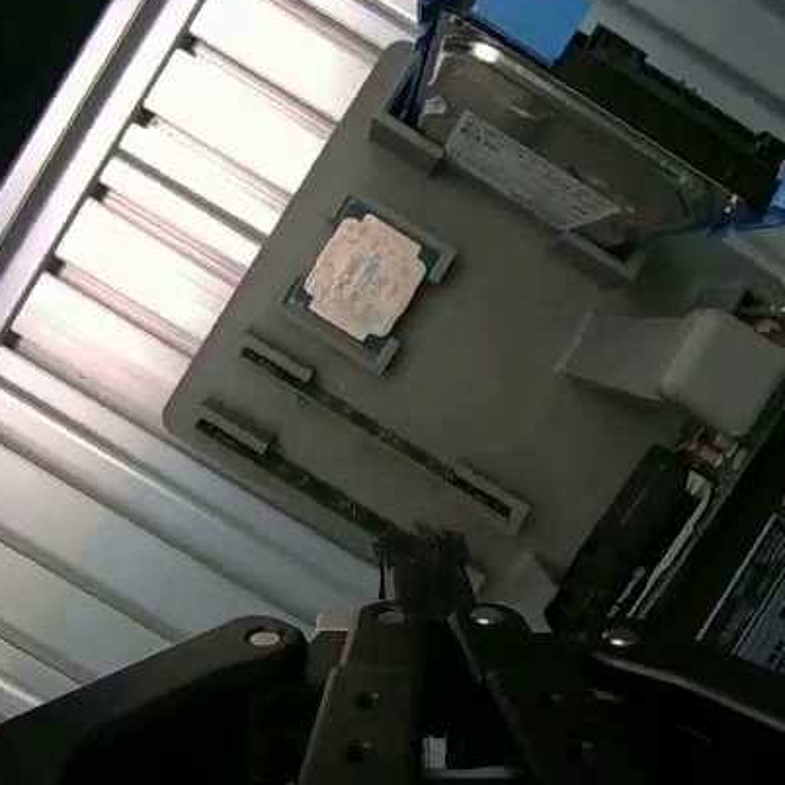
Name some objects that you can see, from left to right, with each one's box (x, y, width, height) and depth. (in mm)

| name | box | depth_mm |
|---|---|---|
| gray plastic tray | [164, 47, 516, 525] | 349 |
| green RAM stick | [197, 420, 205, 117] | 338 |
| green RAM stick | [242, 346, 283, 181] | 336 |
| computer processor chip | [303, 213, 125, 129] | 334 |

